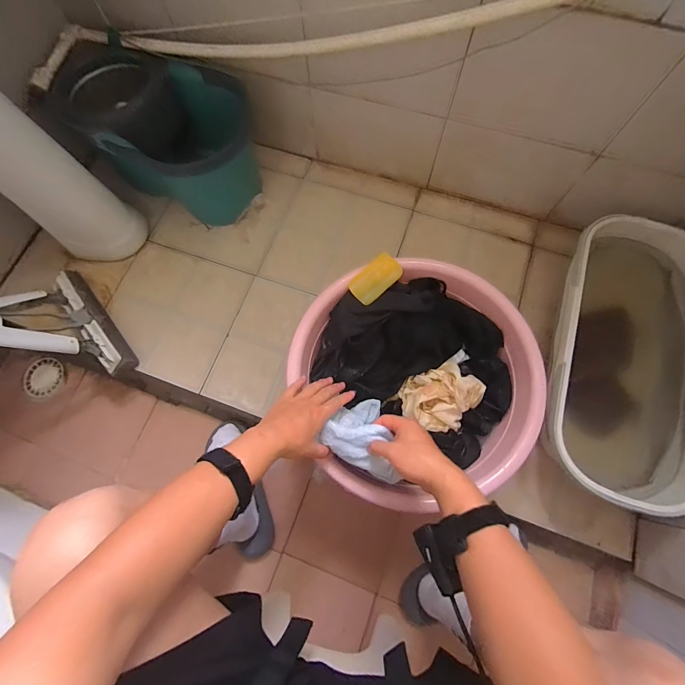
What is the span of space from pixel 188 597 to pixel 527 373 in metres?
0.562

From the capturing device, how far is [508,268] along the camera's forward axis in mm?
788

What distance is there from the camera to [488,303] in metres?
0.611

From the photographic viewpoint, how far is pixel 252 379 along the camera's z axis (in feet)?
2.423

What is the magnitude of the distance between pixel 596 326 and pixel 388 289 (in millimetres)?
434

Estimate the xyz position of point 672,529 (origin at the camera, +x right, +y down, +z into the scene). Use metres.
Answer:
(0.544, 0.308, 0.557)

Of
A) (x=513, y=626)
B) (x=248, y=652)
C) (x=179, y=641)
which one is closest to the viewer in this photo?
(x=513, y=626)

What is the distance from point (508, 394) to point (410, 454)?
27.9cm

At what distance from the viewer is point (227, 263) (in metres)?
0.801

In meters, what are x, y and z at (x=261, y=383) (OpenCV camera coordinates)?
(-0.178, 0.090, 0.738)

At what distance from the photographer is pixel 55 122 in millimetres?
717

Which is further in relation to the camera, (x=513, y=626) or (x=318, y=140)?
(x=318, y=140)

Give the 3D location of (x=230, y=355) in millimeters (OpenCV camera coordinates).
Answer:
(-250, 30, 754)

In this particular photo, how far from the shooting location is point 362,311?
0.564 m

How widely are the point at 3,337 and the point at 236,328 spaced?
1.285ft

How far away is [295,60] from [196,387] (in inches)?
27.24

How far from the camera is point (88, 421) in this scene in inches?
31.17

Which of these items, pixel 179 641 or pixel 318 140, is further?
pixel 318 140

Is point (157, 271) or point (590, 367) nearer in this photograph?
point (590, 367)

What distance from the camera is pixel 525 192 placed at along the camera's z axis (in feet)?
2.548

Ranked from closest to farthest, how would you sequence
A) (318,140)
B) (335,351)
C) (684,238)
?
(335,351) < (684,238) < (318,140)

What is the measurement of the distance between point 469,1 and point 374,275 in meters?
0.424

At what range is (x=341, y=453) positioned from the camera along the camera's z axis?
0.486m
